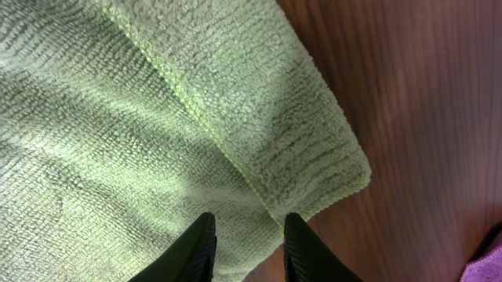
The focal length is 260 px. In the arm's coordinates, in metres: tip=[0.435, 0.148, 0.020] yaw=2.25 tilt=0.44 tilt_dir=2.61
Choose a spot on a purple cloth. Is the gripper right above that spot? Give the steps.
Purple cloth: pixel (483, 269)
Going straight down, the gripper lands at: (226, 201)
Gap right in the image ≈ 0.243 m
Gap up in the image ≈ -0.121 m
Image right, in the arm's axes = (cos(yaw), sin(yaw)) = (cos(2.25), sin(2.25)) = (-0.628, 0.778)
Image up, in the arm's axes = (-sin(yaw), cos(yaw)) = (-0.778, -0.628)
Move = gap right · image right + gap up · image up = 0.243 · (-0.628, 0.778) + (-0.121) · (-0.778, -0.628) = (-0.058, 0.265) m
New position = tip + move = (0.435, 0.148) + (-0.058, 0.265) = (0.377, 0.413) m
Length of the move = √((-0.058)² + 0.265²) = 0.271 m
Lined up (within 0.02 m)? 0.271 ≥ 0.02, so no
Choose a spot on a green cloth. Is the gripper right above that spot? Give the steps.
Green cloth: pixel (173, 121)
Going straight down, the gripper lands at: (226, 201)
Gap right in the image ≈ -0.021 m
Gap up in the image ≈ 0.039 m
Image right, in the arm's axes = (cos(yaw), sin(yaw)) = (cos(2.25), sin(2.25)) = (-0.628, 0.778)
Image up, in the arm's axes = (-sin(yaw), cos(yaw)) = (-0.778, -0.628)
Move = gap right · image right + gap up · image up = -0.021 · (-0.628, 0.778) + 0.039 · (-0.778, -0.628) = (-0.017, -0.041) m
New position = tip + move = (0.435, 0.148) + (-0.017, -0.041) = (0.418, 0.107) m
Length of the move = √((-0.017)² + (-0.041)²) = 0.044 m
Lined up (within 0.02 m)? 0.044 ≥ 0.02, so no
